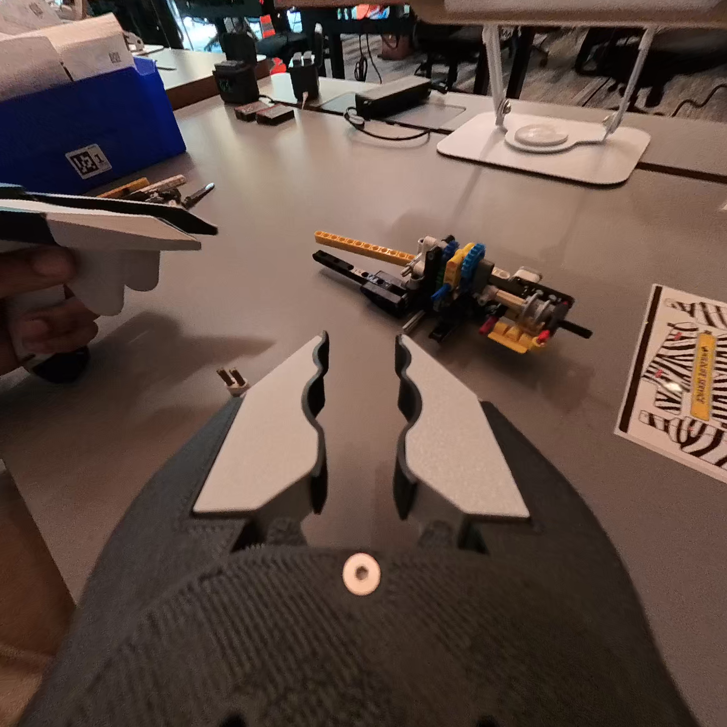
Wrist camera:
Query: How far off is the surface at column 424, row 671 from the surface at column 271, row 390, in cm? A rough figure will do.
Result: 7 cm
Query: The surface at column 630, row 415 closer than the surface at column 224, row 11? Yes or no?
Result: Yes
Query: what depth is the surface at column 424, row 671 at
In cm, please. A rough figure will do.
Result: 4 cm
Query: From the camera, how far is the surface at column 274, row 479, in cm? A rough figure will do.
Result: 7 cm
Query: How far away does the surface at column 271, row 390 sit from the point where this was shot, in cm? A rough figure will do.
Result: 10 cm
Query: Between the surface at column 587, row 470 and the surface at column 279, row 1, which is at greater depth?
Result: The surface at column 279, row 1
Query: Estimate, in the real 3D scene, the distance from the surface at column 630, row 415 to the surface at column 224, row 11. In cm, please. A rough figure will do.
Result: 311 cm
